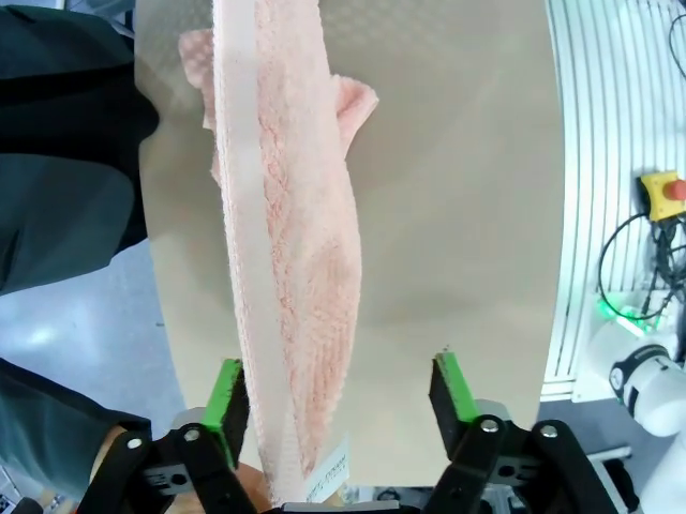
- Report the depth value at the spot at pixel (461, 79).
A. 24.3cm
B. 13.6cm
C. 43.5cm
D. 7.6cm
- C
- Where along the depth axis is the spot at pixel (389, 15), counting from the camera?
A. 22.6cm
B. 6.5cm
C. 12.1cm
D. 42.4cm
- D
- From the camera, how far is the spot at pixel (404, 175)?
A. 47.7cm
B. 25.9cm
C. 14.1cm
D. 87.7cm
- A
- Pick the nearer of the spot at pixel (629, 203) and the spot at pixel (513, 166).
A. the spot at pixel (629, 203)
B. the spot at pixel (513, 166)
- B
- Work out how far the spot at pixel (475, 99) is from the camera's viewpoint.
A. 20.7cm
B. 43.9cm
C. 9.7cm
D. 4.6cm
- B
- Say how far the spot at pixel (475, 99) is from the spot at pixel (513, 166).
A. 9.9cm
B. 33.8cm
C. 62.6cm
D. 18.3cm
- A
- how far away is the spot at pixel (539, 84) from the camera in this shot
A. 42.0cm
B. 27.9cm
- A
